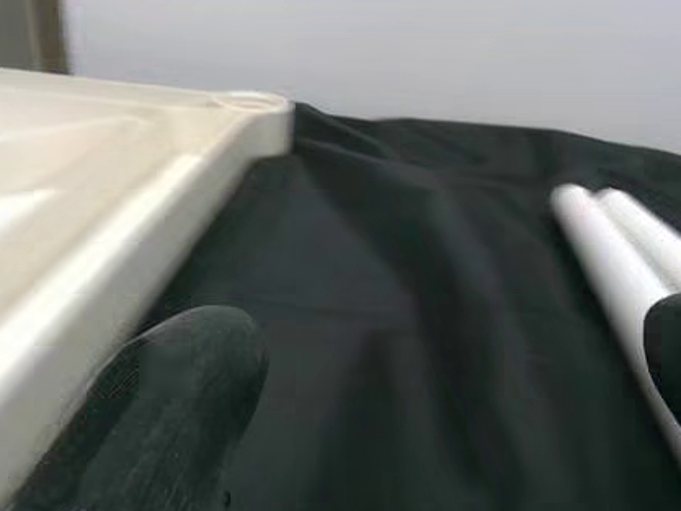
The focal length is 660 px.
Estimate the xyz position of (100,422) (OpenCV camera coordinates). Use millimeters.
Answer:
(-24, 17, 68)

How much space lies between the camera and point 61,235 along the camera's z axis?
27.9 centimetres

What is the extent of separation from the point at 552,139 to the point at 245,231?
272 millimetres

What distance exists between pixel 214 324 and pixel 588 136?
0.479 m

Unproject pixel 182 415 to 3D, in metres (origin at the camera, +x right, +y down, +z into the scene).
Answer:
(-0.017, 0.017, 0.072)

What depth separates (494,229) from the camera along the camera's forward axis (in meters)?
0.345

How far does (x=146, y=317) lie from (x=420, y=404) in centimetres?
12.0

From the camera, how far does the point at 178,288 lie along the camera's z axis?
292 mm

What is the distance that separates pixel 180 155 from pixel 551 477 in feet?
0.944

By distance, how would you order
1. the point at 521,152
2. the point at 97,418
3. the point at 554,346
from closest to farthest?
the point at 97,418
the point at 554,346
the point at 521,152

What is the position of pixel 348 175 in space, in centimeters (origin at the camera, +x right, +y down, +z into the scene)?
(0.6, -4.9, 40.3)

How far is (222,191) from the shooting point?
1.217 ft

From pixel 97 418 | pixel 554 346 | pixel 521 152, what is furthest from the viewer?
pixel 521 152

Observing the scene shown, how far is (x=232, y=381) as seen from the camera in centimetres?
8.5

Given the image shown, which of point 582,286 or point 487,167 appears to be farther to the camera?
point 487,167

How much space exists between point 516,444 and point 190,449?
0.469 ft

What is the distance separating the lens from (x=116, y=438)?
6.6cm

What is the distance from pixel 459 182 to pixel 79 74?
351 mm

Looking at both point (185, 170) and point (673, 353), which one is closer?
point (673, 353)

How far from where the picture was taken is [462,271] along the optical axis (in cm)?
29.7

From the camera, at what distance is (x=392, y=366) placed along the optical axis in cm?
23.5

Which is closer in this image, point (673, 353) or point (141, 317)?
point (673, 353)

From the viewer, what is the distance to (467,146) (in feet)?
1.566
